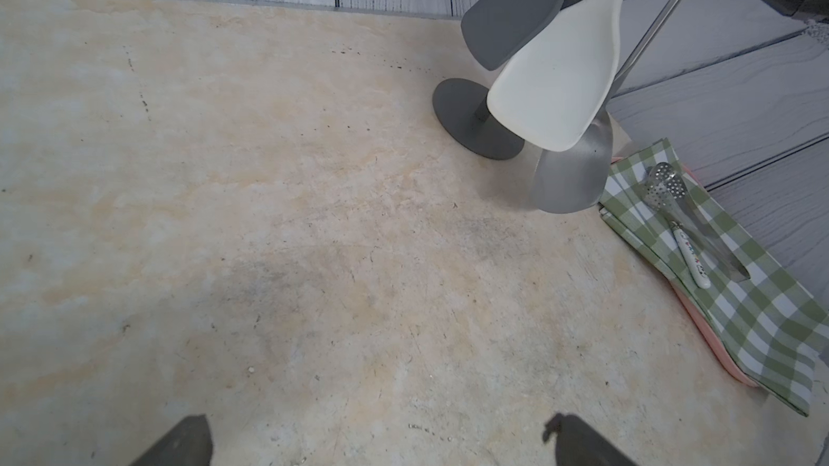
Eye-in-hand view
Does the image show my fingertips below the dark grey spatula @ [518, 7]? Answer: Yep
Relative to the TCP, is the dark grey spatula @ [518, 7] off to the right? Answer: Yep
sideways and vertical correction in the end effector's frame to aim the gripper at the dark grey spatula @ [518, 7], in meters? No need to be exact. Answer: Right by 0.14 m, then up by 0.11 m
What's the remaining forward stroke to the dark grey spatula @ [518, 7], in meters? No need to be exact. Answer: 0.32 m
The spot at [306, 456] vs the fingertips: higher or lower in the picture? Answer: Lower
